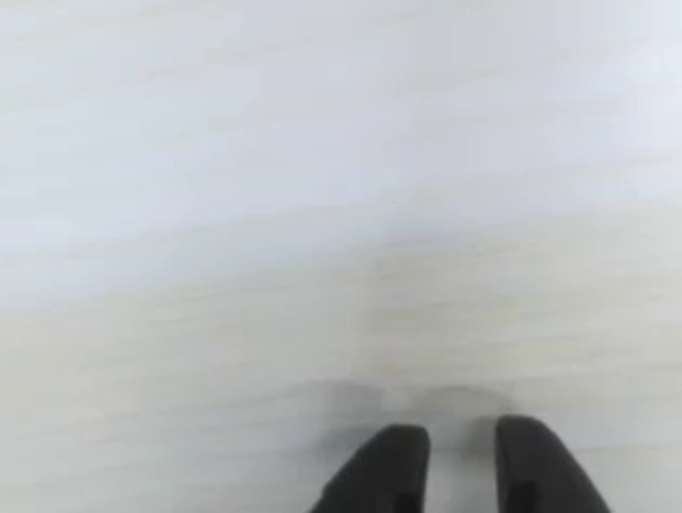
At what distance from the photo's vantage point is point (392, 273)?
12.3cm

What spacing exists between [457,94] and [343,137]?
0.79 inches

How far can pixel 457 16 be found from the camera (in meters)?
0.119

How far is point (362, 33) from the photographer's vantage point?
4.80 inches

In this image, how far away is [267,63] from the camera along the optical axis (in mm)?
125

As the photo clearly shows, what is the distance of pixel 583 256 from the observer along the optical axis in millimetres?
118

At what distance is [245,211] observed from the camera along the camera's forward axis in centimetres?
12.7

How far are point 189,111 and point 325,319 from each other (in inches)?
1.68

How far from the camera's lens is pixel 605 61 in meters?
0.115

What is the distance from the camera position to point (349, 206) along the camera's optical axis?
12.4 cm

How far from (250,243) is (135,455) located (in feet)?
0.139

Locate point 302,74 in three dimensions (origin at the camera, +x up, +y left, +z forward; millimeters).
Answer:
(31, 7, 124)

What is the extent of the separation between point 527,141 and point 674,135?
0.022m

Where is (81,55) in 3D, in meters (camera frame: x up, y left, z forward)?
(0.035, 0.046, 0.131)

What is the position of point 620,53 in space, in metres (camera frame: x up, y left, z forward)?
(0.032, -0.043, 0.115)

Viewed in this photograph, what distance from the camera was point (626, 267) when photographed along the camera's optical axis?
0.117 m

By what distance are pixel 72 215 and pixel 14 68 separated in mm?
28

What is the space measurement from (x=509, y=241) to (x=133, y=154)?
66 mm
